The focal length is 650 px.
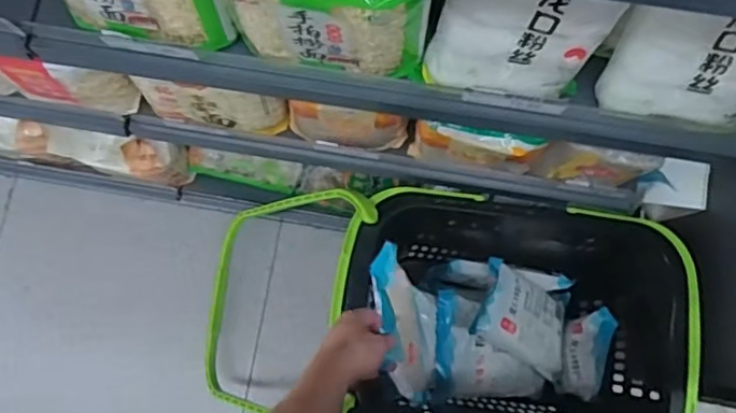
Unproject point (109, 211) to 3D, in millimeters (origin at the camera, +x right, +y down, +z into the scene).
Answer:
(-623, 12, 1561)

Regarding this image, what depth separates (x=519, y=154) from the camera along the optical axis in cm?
80.4

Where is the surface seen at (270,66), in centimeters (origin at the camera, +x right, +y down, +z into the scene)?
(-10.8, -15.6, 72.0)

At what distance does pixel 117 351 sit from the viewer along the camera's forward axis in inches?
62.83

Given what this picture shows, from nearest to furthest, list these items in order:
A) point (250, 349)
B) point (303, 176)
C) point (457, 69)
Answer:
point (457, 69), point (303, 176), point (250, 349)

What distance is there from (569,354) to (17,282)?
47.97 inches

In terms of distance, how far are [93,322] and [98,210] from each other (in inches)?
10.72

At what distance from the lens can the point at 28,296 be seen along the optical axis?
1.505 m

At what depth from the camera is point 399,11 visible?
1.797 ft

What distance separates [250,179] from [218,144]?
0.155m

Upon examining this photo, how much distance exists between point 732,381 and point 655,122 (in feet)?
1.833

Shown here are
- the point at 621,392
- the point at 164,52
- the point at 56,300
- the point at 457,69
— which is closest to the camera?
the point at 457,69

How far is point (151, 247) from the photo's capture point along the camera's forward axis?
5.253ft

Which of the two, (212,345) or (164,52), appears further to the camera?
(212,345)

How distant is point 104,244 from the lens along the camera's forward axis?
1.570m

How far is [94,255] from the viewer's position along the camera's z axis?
1.564 metres

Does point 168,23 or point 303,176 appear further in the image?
point 303,176

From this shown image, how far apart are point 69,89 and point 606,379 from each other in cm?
97.1

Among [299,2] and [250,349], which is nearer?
[299,2]

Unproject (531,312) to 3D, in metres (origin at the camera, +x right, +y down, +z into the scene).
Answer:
(0.290, 0.189, 1.155)

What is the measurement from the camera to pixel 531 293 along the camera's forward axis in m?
1.175

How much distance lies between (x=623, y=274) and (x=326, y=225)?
24.24 inches

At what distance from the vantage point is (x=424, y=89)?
0.708 meters
